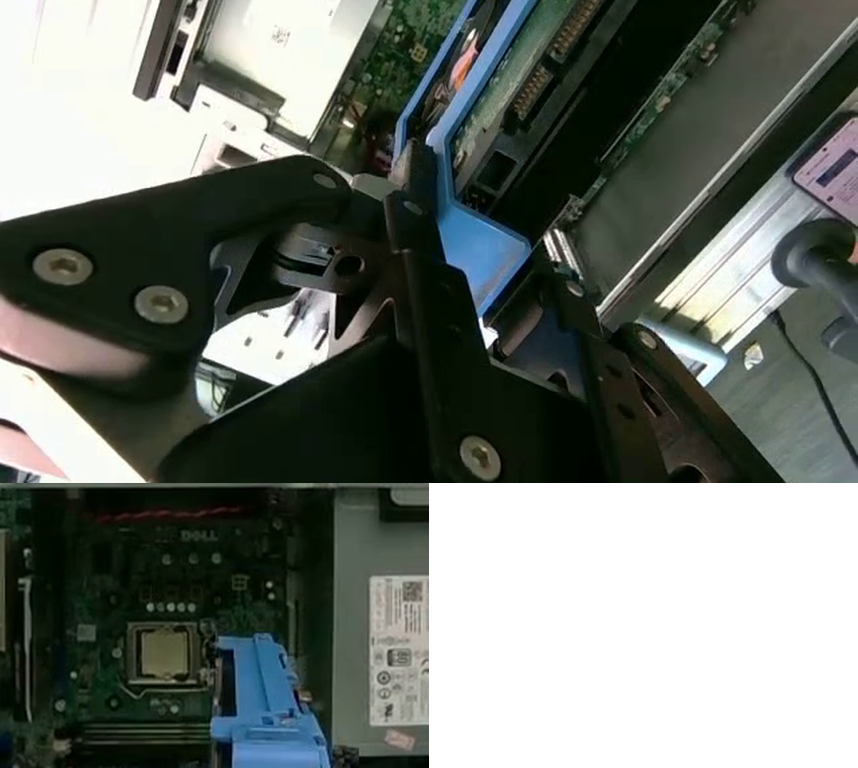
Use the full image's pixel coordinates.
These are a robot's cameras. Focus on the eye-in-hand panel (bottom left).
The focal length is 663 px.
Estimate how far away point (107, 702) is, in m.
0.476
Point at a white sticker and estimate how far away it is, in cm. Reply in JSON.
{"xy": [411, 652], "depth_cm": 33.8}
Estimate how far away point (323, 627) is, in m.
0.373
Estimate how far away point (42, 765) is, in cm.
47.5
